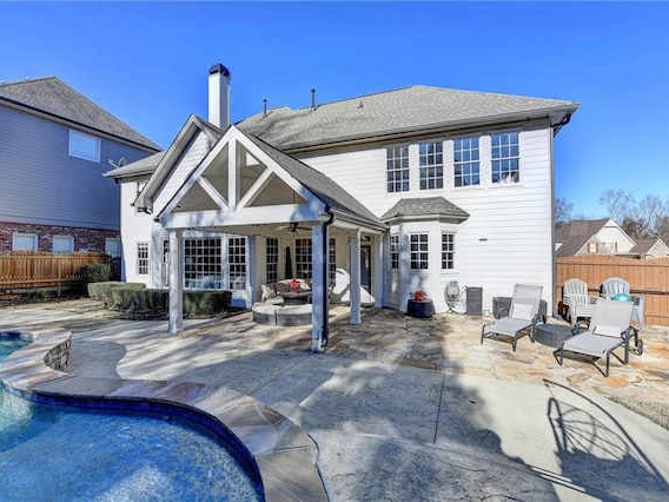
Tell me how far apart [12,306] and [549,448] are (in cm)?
1752

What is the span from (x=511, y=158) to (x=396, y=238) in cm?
460

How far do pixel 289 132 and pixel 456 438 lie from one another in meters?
13.6

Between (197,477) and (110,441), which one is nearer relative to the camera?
(197,477)

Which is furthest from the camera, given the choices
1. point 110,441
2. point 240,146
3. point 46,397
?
point 240,146

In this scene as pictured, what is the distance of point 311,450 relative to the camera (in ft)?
10.3

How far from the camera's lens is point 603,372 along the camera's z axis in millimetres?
5356

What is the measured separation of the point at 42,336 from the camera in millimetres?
6902

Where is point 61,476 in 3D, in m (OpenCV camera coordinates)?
(-2.82, 2.33, 3.27)

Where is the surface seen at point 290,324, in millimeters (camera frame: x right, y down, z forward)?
(-1276, 2124, 9090)

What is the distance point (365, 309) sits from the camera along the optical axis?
1159cm

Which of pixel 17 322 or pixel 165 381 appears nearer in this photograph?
pixel 165 381

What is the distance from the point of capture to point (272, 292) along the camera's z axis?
11135mm

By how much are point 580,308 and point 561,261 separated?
2.37 metres

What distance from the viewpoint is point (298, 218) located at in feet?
22.3

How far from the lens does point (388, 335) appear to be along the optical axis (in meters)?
7.98

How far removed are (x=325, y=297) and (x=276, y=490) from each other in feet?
14.8

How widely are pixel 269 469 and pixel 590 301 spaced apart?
11.1 metres

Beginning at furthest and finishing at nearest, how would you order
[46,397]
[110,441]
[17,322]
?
[17,322] → [46,397] → [110,441]

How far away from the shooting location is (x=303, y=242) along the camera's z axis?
45.6 ft

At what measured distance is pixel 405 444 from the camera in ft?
10.9

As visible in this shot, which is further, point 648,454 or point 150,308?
point 150,308

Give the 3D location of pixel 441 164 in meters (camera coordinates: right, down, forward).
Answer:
(3.87, -3.15, 11.34)
